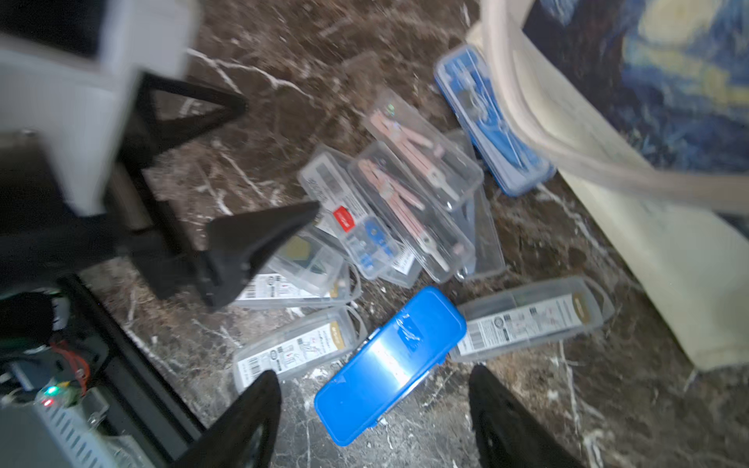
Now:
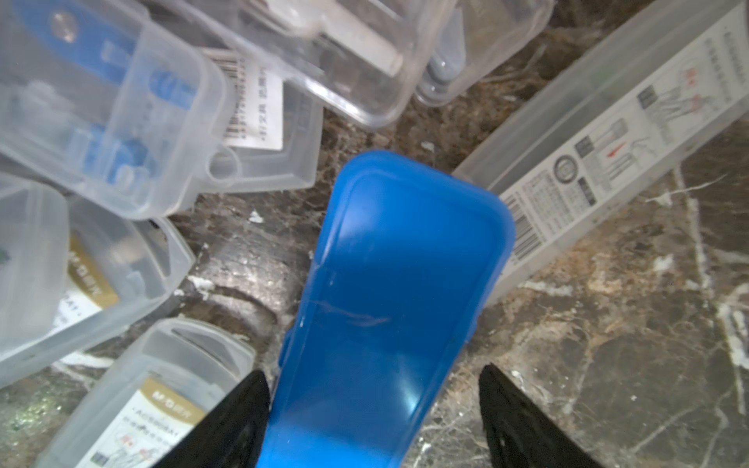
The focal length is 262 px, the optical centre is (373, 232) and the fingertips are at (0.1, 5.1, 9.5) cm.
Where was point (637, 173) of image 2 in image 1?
[527, 336]
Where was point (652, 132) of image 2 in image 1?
[534, 324]
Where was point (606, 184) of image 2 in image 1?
[514, 335]
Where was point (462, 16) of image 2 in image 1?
[475, 258]
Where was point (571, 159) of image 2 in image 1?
[501, 320]
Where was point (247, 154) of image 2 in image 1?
[396, 271]
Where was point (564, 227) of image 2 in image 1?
[494, 344]
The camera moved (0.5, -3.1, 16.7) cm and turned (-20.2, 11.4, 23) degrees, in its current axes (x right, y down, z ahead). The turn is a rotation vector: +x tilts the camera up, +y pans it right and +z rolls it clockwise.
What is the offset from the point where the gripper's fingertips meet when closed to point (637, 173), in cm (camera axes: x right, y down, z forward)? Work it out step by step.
Same point in image 1: (527, 336)
Lens distortion: small
Corrected for the turn = (527, 336) rotated by (20.2, -11.4, -23) degrees = (467, 187)
Shift in x = 467 - 637 = -170 px
Pixels from centre = 467 - 373 = 94 px
Depth = (focal length * move right - pixels from centre * move ahead) / shift = (262 * 0.5 - 94 * 16.7) / (-170) = (131 - 1569.8) / (-170) = -1438.8 / (-170) = 8.5 cm
Right of the camera = (x - centre x) * depth / focal length = (637 - 373) * 8.5 / 262 = 8.6 cm
Down from the camera = (y - centre y) * depth / focal length = (173 - 232) * 8.5 / 262 = -1.9 cm
From the fingertips = (right, down, depth) - fingertips = (8.6, -1.9, 8.5) - (0.1, 5.1, 9.5) = (8.5, -7.0, -1.0) cm
Between the fingers? no
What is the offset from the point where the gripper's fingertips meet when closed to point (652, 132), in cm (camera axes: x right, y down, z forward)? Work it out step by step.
Same point in image 1: (534, 324)
Lens distortion: small
Corrected for the turn = (534, 324) rotated by (20.2, -11.4, -23) degrees = (471, 174)
Shift in x = 471 - 652 = -181 px
Pixels from centre = 471 - 373 = 98 px
Depth = (focal length * move right - pixels from centre * move ahead) / shift = (262 * 0.5 - 98 * 16.7) / (-181) = (131 - 1636.6) / (-181) = -1505.6 / (-181) = 8.3 cm
Right of the camera ~ 8.9 cm
Down from the camera ~ -3.0 cm
From the fingertips = (right, down, depth) - fingertips = (8.9, -3.0, 8.3) - (0.1, 5.1, 9.5) = (8.8, -8.1, -1.2) cm
Between the fingers? no
